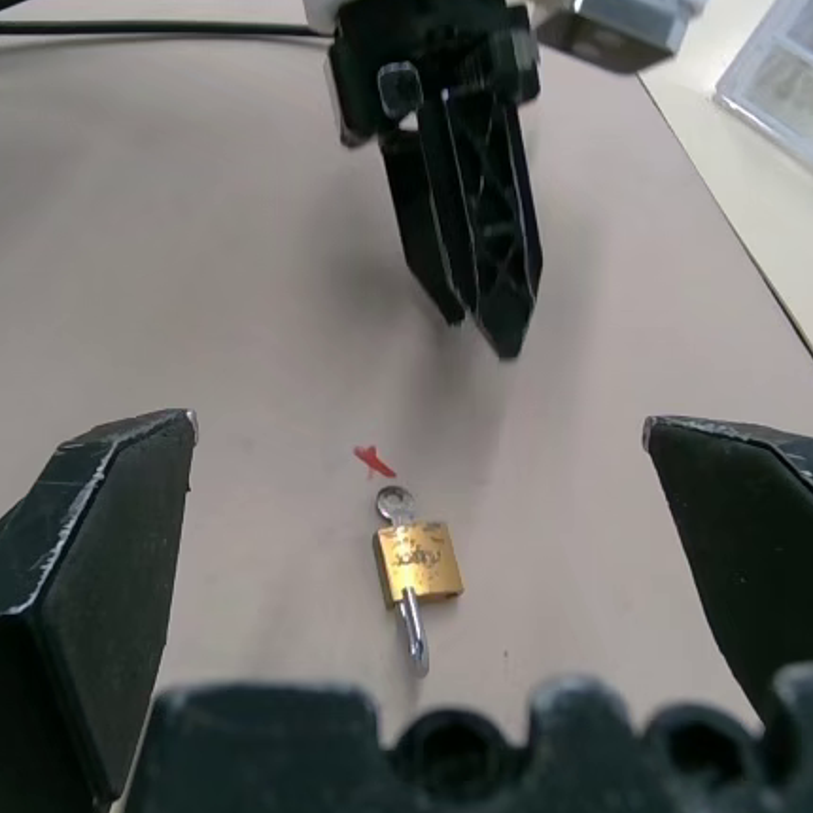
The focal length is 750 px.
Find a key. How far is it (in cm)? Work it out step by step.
Position in the image: (413, 549)
Edge pixels: (382, 586), (457, 569)
Size in pixels = √((457 - 382)² + (586 - 569)²) = 77 px
Physical size ≈ 2.4 cm
Depth = focal length · physical size / size in pixels = 750 · 2.4 / 77 = 23.4 cm
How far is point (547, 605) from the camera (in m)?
0.227
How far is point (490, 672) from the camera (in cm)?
21.3
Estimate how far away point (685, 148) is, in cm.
39.7
